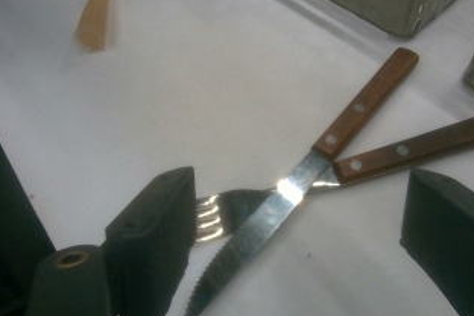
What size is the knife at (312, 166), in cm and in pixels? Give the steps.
True size ≈ 19.9 cm
Opposite edges: (186, 312), (412, 51)
Size in pixels = √((412 - 186)² + (312 - 51)²) = 345 px
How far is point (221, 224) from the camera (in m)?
0.174
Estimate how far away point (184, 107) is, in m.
0.215
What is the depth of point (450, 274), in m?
0.080
